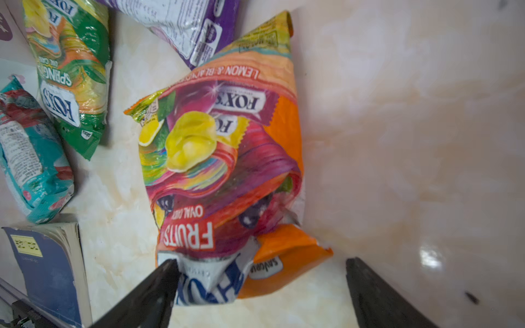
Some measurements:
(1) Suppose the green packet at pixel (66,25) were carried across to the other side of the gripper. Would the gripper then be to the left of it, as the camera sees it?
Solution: yes
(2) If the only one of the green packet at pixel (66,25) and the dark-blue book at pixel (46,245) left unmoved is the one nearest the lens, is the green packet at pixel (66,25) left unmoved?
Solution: yes
